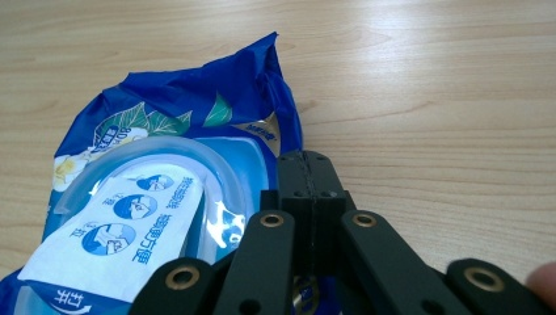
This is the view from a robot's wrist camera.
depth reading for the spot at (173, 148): 13 cm.
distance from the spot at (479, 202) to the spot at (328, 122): 8 cm.
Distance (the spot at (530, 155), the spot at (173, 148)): 17 cm.
